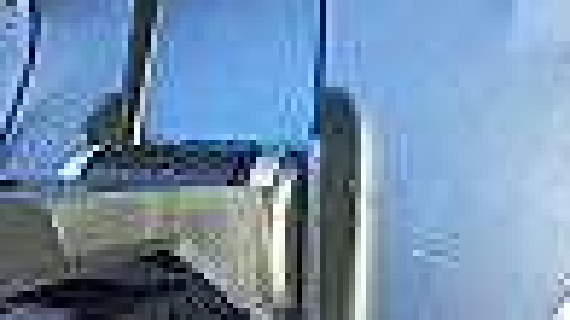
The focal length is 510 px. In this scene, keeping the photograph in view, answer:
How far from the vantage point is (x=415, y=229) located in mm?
397

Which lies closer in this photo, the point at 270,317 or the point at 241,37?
the point at 270,317

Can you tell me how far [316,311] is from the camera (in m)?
0.38

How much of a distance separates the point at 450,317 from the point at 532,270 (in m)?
0.07

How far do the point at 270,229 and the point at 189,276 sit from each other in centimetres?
7.4

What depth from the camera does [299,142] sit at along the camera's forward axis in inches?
17.82

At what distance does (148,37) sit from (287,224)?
0.27 m

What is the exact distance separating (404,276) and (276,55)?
22.3 centimetres

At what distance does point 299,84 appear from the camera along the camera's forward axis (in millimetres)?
463

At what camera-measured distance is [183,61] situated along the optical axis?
495 millimetres

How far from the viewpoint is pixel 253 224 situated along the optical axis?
32.8 centimetres

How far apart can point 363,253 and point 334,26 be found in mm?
189

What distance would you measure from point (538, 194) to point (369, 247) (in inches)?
4.90

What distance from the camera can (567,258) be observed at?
1.223 ft

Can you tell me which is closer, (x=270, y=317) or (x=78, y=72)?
(x=270, y=317)

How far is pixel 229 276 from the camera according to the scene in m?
0.30

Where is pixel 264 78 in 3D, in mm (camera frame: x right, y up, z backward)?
(-20, 76, -472)

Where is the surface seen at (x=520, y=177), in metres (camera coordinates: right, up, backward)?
(0.169, -0.012, -0.386)

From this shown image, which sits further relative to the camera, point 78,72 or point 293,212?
point 78,72

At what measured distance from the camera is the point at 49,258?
16.9cm

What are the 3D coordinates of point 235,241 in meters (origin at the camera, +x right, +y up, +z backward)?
(-0.030, -0.049, -0.308)
